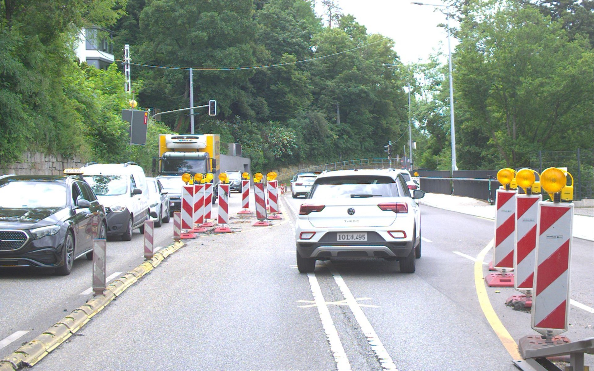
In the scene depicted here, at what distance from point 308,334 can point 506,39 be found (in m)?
37.6

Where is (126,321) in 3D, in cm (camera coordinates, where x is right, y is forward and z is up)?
(-175, 1105, -144)

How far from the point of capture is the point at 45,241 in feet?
49.7

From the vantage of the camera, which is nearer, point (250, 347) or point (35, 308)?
point (250, 347)

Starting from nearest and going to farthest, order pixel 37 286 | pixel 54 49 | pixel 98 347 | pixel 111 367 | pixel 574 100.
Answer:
pixel 111 367 < pixel 98 347 < pixel 37 286 < pixel 54 49 < pixel 574 100

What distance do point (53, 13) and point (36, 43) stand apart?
4.78ft

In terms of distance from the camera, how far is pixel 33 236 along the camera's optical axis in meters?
15.2

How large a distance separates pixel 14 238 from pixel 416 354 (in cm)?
796

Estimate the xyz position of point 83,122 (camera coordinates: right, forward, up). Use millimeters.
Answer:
(-7374, 36919, 2043)

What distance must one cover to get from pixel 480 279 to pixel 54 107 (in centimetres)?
2038

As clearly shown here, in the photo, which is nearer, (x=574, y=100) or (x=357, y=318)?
(x=357, y=318)

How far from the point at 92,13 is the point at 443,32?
3550 centimetres

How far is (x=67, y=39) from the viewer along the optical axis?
3324 centimetres

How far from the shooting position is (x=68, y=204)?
1704 centimetres

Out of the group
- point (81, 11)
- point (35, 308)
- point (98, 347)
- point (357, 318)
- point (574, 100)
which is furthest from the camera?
point (574, 100)

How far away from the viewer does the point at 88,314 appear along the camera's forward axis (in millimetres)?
10810

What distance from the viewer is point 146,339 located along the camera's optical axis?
980cm

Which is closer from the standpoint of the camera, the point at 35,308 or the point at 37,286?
the point at 35,308

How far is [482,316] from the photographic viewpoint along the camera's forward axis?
11.3 metres

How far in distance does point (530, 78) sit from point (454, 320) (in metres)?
33.1

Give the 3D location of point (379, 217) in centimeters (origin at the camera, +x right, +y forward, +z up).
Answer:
(117, 1462, -49)

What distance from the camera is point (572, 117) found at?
43.7 meters

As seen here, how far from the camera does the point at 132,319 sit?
11104mm
